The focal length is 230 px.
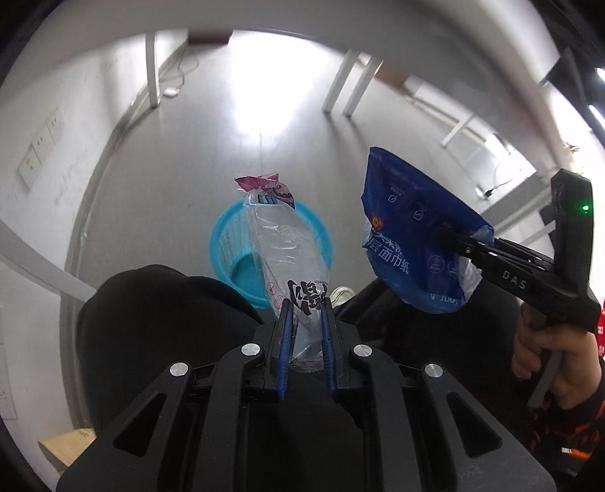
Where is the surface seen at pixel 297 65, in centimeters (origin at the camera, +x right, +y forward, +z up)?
(-6.5, 155.1, 161.9)

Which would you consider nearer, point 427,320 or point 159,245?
point 427,320

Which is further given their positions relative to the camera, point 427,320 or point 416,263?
point 427,320

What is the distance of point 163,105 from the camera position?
2.998 ft

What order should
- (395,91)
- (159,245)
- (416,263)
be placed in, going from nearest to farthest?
(416,263), (159,245), (395,91)

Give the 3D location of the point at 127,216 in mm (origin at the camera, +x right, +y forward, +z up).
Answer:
(-630, 642, 122)

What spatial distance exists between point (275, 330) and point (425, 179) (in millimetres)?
189

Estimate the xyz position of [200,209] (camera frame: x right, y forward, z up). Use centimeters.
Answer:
(-36.3, 74.5, 14.5)

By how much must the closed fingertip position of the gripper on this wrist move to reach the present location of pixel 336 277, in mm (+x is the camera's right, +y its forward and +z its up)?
(108, 659, -57)

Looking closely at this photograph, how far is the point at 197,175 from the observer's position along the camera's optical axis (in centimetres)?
79.7

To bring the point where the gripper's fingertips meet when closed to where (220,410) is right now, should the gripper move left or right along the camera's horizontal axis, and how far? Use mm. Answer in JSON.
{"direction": "left", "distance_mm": 23}

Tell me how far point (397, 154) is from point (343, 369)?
148.5 cm

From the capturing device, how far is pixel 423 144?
152.2 centimetres

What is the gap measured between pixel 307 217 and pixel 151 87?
1.121 m

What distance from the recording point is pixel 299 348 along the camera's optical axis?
115mm

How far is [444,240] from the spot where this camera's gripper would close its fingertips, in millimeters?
166

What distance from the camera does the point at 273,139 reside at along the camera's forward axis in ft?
3.281

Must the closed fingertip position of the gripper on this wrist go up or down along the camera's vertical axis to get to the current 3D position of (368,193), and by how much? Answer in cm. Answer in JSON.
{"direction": "up", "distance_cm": 9.1}

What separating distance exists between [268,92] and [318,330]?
4.967ft

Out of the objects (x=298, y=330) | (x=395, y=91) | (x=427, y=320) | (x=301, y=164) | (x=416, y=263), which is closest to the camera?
(x=298, y=330)

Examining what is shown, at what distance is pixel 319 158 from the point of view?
3.385 feet

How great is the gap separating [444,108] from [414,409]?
3.108 meters

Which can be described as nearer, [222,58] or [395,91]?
[222,58]

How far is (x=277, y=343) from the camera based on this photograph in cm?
8.7

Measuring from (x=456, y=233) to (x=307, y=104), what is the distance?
1.381 m

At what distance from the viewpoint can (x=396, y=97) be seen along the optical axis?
1864 mm

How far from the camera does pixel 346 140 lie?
117.2 centimetres
